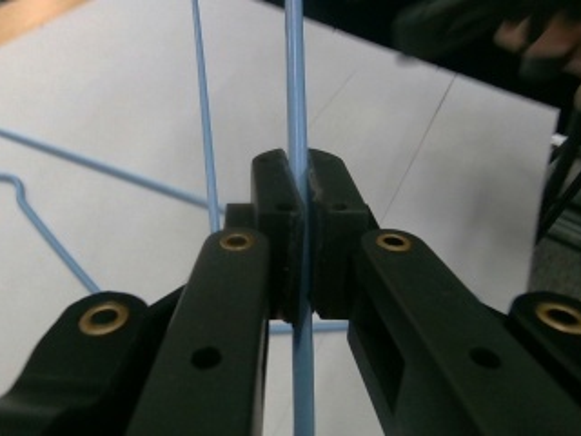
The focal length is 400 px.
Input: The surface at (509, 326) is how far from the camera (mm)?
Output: 65
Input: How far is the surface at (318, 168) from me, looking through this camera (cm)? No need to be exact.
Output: 11
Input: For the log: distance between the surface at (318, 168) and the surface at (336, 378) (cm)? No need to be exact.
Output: 16
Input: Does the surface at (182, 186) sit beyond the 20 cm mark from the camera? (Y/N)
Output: Y
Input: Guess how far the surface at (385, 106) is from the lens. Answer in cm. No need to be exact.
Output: 39
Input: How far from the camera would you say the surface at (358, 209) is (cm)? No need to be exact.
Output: 9
